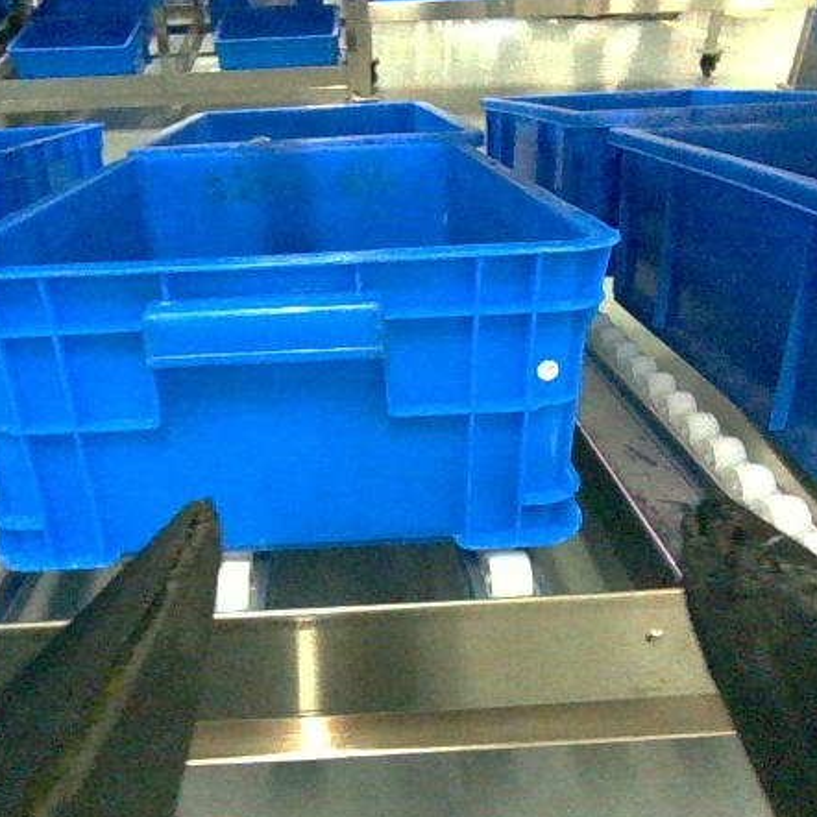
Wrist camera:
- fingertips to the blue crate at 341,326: 22.3 centimeters.
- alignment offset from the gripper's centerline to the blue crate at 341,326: 1.2 centimeters left and 6.2 centimeters down.
